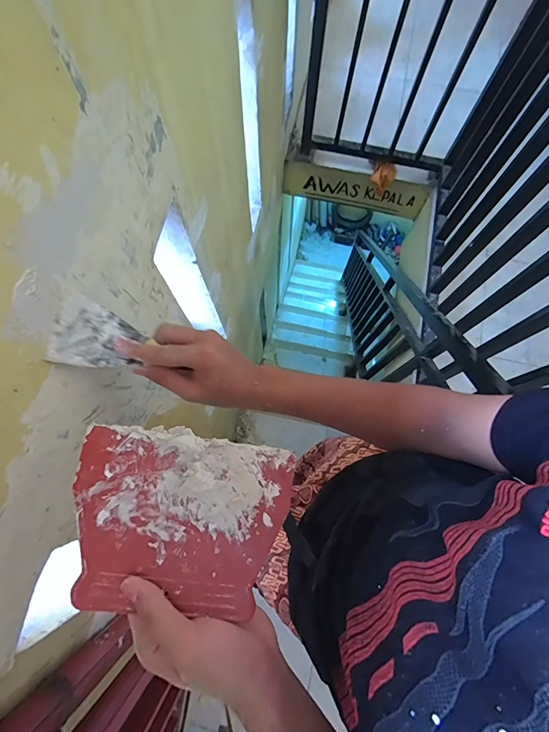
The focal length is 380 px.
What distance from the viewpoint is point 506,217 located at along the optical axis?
982 mm

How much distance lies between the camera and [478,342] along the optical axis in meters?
1.354

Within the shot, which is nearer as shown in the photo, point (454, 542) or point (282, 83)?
point (454, 542)

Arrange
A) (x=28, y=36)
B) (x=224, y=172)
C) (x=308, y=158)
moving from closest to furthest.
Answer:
(x=28, y=36), (x=224, y=172), (x=308, y=158)

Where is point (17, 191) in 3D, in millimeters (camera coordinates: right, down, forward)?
(-177, -120, 259)

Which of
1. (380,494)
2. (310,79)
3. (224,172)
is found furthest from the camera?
(310,79)

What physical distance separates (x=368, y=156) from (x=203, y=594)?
5.035 ft

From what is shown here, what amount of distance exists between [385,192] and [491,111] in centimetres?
42.7

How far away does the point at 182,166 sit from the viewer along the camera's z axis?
1.722ft

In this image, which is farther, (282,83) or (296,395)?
(282,83)

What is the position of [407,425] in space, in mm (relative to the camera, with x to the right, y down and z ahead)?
(156, 70, 443)

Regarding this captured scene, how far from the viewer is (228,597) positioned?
29.4 centimetres

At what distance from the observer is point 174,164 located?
0.502 m

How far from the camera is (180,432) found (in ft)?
1.015

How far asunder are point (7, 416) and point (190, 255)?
17.68 inches

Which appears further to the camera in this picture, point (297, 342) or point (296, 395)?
point (297, 342)

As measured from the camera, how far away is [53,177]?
290 millimetres

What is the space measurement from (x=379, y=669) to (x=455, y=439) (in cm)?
24.0

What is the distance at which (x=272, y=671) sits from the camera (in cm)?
29.0

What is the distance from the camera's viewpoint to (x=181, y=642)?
264 millimetres

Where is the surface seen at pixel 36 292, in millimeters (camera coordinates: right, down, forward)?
(-188, -59, 299)

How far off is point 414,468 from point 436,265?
3.478 ft

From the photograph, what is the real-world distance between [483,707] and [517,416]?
22.7 cm
